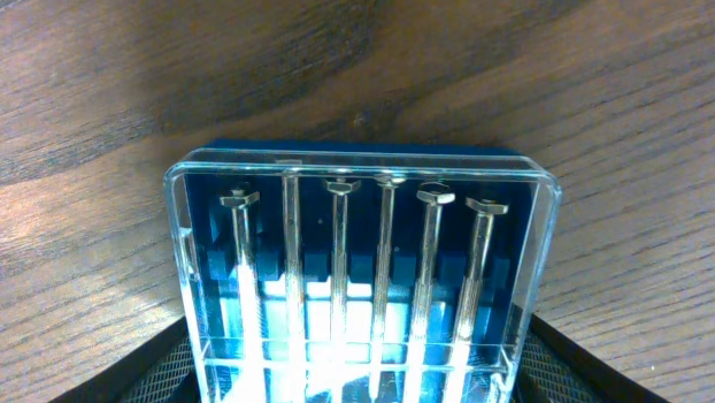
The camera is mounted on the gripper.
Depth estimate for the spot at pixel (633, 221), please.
roughly 8.4cm
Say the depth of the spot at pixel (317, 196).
roughly 6.5cm
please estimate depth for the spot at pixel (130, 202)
roughly 8.2cm
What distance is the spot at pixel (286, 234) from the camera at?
roughly 6.6cm
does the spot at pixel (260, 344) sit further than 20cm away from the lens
nope
